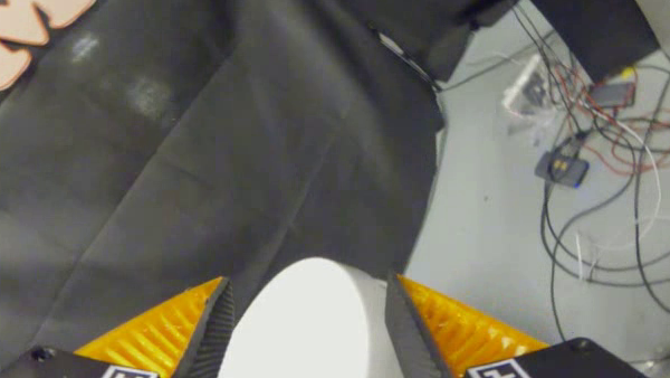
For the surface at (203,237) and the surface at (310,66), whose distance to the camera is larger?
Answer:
the surface at (310,66)
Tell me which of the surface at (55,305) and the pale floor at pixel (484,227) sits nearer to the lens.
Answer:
the surface at (55,305)
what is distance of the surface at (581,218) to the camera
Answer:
about 52.7cm
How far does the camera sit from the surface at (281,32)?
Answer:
about 90.2cm
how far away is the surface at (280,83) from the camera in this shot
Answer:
about 88.9cm
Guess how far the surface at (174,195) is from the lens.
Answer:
about 71.4cm
